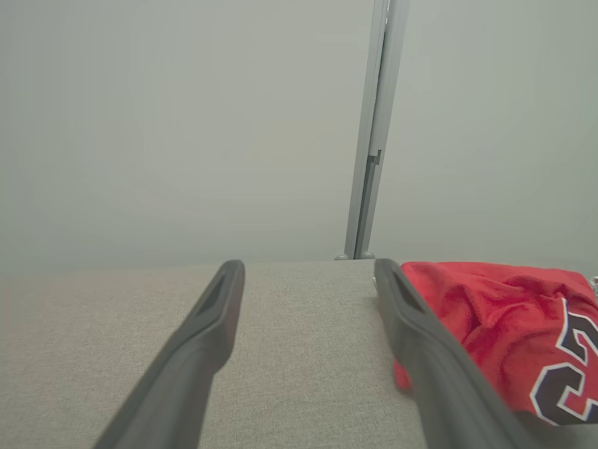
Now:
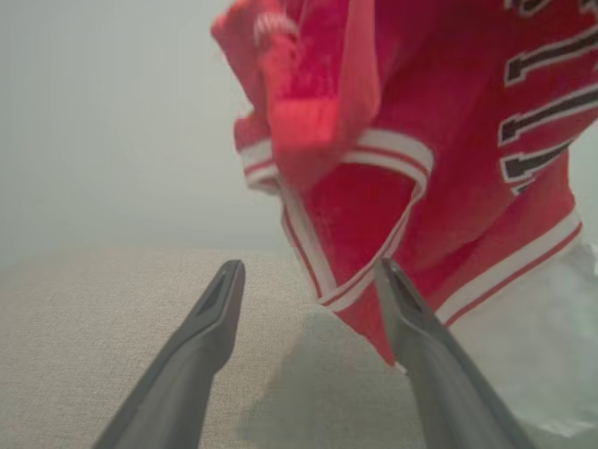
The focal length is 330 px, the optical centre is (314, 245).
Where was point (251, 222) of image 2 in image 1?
[201, 232]
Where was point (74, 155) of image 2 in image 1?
out of view
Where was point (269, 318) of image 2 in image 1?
hidden
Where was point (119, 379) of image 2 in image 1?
[25, 442]
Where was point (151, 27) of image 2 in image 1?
[69, 25]
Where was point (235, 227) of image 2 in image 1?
[184, 238]
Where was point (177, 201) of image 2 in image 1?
[116, 215]
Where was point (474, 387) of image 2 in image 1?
on the gripper
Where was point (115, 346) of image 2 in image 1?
[22, 400]
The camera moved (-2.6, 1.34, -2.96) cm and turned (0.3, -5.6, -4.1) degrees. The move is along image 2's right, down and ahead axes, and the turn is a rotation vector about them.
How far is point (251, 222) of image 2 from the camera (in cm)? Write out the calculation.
Match in image 1: (201, 232)
Lens distortion: small
Corrected for the turn = (201, 232) rotated by (-0.3, 5.6, 4.1) degrees = (237, 227)
Parallax in x = 237 - 251 = -14 px
Pixels from centre = 237 - 314 = -77 px
Depth = (focal length * move right - pixels from centre * move ahead) / parallax = (330 * (-2.6) - (-77) * (-2.96)) / (-14) = (-858 - 227.92) / (-14) = -1085.92 / (-14) = 77.6 cm
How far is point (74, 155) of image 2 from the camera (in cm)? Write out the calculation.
Match in image 1: out of view, so can't triangulate
Depth by eye ~ 65.9 cm
